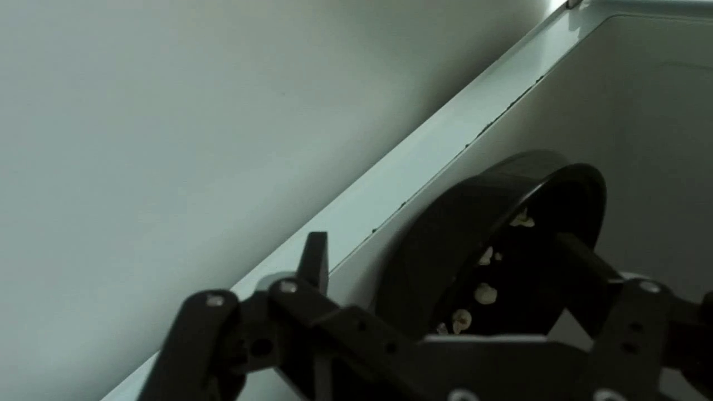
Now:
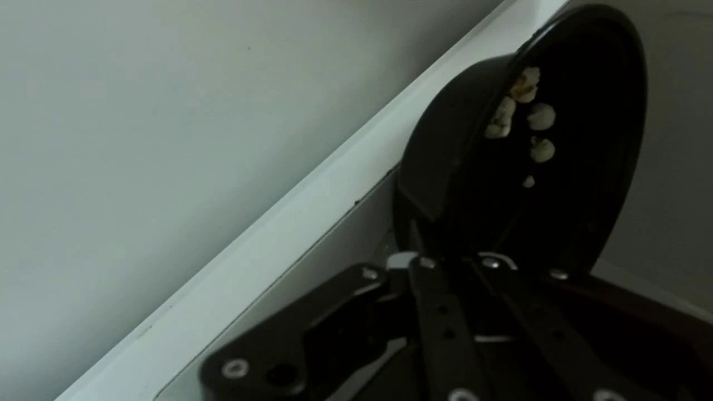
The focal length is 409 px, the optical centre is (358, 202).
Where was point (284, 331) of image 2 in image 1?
on the gripper
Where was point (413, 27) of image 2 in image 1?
[426, 71]
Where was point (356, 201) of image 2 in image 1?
[374, 229]
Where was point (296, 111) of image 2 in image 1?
[319, 146]
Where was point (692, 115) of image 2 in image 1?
[686, 154]
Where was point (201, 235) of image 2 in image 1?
[229, 257]
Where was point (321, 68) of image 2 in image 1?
[343, 109]
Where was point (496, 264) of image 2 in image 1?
on the gripper
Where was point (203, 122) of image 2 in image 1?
[238, 157]
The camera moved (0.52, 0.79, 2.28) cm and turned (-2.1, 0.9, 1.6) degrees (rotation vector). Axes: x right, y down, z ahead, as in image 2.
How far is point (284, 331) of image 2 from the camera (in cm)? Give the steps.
In image 1: it moves with the camera, so can't triangulate
Depth ≈ 9.5 cm
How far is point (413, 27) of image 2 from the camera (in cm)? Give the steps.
In image 1: (426, 71)
Lens distortion: small
Corrected for the turn = (426, 71) rotated by (2.1, -0.9, -1.6) degrees = (416, 53)
Shift in y = 53 - 27 = 26 px
Pixels from centre = 53 - 202 = -149 px
Depth = (focal length · move down - pixels from centre · move ahead) / shift = (409 · 0.79 - (-149) · 2.28) / 26 = (323.11 - (-339.72)) / 26 = 662.83 / 26 = 25.5 cm
